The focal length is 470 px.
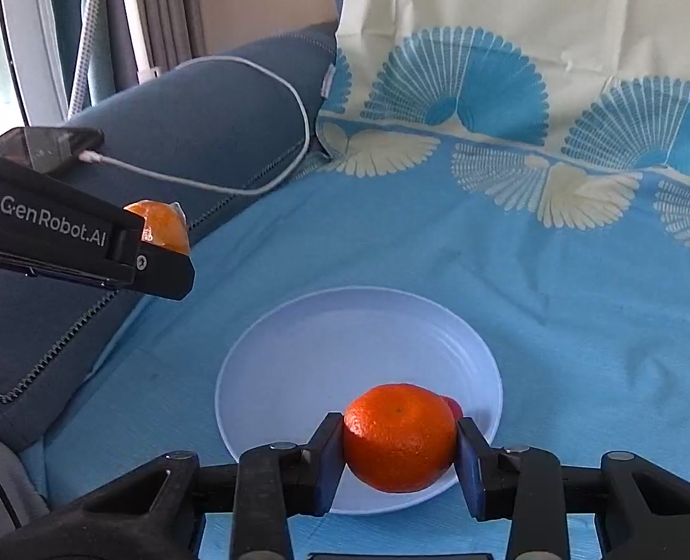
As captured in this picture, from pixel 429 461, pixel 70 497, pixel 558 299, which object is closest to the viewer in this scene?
pixel 429 461

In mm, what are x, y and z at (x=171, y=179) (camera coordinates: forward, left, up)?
(427, 168, 98)

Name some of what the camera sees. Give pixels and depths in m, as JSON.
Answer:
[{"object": "bare orange", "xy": [399, 437], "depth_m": 0.117}, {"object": "blue cloth", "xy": [626, 303], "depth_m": 0.378}]

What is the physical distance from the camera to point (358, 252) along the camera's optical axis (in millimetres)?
461

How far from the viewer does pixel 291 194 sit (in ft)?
1.81

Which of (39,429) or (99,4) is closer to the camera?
(39,429)

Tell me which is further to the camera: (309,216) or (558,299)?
(309,216)

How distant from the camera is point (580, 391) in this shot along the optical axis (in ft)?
1.03

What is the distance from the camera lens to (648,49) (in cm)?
45.4

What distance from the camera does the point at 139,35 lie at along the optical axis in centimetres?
72.6

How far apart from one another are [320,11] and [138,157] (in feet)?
2.04

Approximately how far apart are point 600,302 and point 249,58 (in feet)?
1.68

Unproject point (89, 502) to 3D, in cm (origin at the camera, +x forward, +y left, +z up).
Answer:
(6.8, 4.7, -3.8)

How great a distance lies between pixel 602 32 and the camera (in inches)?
18.70

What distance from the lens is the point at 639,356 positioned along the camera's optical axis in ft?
1.08

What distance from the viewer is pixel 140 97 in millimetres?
457

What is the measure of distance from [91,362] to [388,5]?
56.3cm

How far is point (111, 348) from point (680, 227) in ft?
2.06
